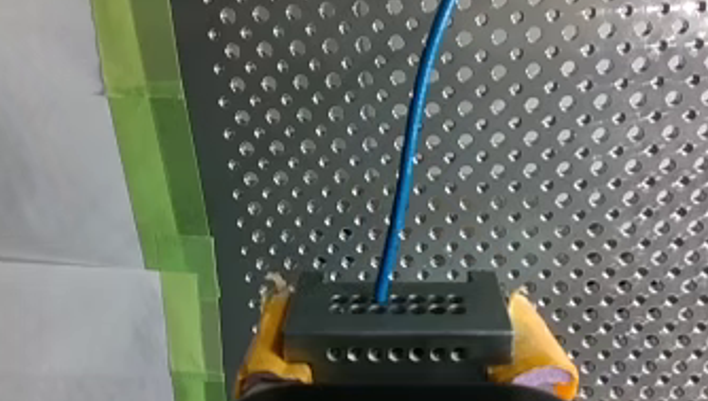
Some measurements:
[request] What's the depth of pixel column 208, row 391 in this frame in centimeters?
[reply] 47.8 centimeters.
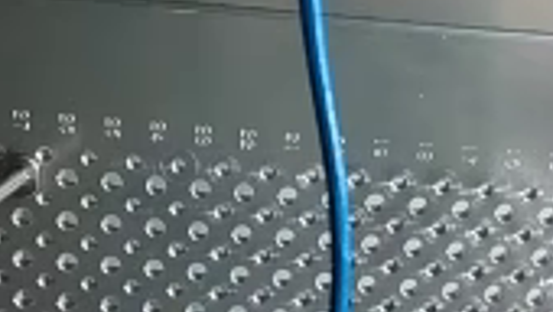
[request] What's the depth of pixel column 73, row 131 in this frame in centimeters?
[reply] 44.7 centimeters.
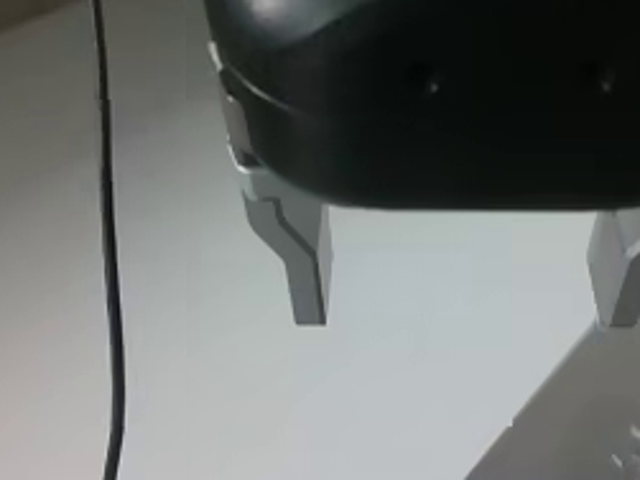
[request] What's the depth of pixel column 159, row 57 in this frame in centimeters?
[reply] 197.0 centimeters.
